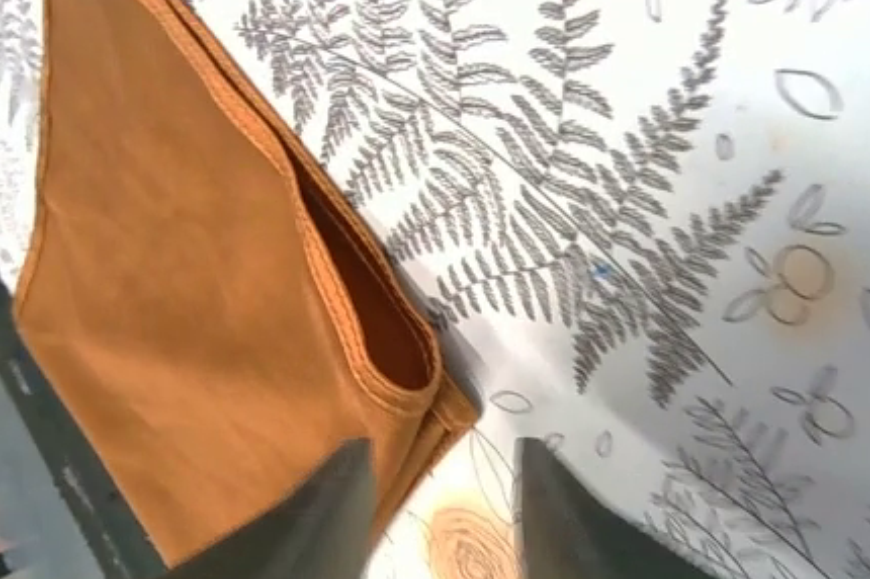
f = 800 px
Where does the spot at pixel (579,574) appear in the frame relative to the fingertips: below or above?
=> Below
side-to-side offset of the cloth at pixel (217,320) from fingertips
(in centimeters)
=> 7.9 centimetres to the left
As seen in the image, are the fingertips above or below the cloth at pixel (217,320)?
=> Below
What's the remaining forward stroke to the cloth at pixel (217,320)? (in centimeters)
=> Around 10.4 centimetres
